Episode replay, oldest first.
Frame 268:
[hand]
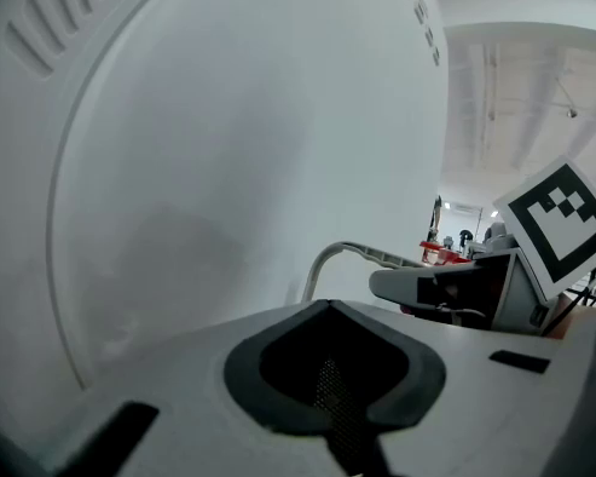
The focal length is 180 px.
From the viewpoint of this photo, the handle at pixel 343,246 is 0.21 m away.
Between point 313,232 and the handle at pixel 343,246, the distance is 0.08 m.
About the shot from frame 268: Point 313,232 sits 0.28 m from the camera.
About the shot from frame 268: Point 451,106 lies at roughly 2.15 m from the camera.
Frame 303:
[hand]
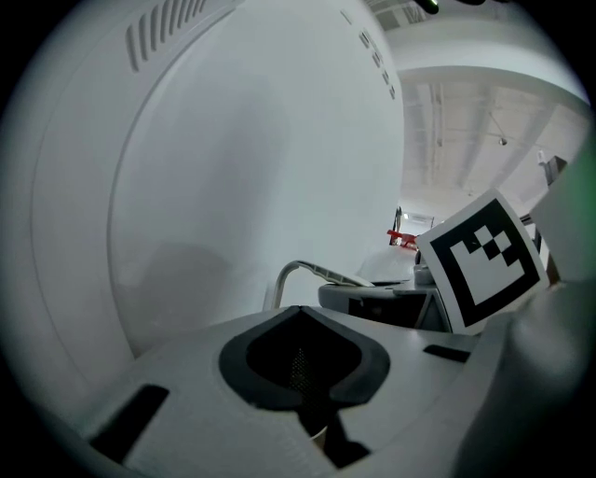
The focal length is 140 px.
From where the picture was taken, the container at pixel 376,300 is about 0.10 m away.
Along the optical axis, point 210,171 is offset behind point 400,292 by 0.06 m.
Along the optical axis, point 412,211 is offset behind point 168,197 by 4.30 m.
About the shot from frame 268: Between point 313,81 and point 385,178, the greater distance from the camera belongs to point 385,178.
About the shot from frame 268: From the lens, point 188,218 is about 0.16 m away.
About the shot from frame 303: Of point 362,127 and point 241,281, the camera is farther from point 362,127.
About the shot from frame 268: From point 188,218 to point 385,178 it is 0.39 m.
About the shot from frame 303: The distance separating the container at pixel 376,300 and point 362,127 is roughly 0.52 m.
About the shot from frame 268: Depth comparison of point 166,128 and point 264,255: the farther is point 264,255.
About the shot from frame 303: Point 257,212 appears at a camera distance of 0.21 m.
